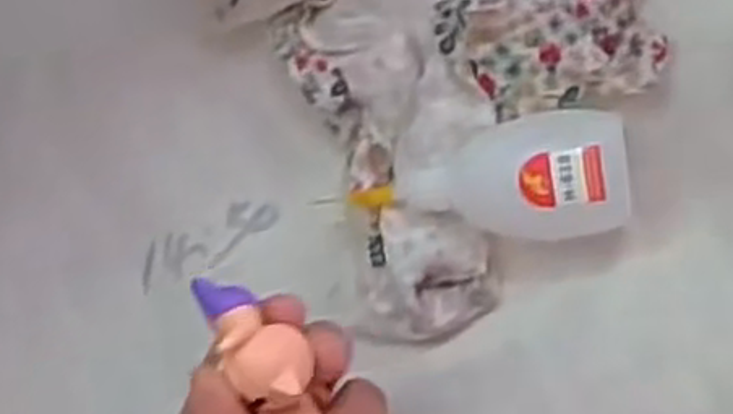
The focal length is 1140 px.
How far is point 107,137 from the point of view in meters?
0.48

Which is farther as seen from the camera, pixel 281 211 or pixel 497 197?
pixel 281 211

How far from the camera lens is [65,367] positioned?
1.561 feet

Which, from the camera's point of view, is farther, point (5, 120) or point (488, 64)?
point (5, 120)

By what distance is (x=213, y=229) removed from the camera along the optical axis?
18.14 inches

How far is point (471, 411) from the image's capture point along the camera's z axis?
432 mm

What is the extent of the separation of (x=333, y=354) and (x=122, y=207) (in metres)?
0.15

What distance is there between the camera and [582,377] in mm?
418

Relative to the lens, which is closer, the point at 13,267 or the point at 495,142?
the point at 495,142

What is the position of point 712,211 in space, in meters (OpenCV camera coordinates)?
(0.128, 0.002, 0.413)

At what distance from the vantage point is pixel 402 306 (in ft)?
1.40

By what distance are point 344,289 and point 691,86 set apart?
15.3cm

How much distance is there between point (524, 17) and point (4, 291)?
238mm

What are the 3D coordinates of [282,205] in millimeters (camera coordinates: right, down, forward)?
(-32, -1, 454)

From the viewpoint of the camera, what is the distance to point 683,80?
1.367 feet

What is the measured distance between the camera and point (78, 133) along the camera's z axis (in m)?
0.48

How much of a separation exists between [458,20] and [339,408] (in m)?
0.15

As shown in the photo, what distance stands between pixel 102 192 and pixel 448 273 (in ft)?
0.49

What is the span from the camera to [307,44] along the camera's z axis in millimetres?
451

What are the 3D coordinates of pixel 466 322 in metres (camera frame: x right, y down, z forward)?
(0.038, 0.043, 0.430)
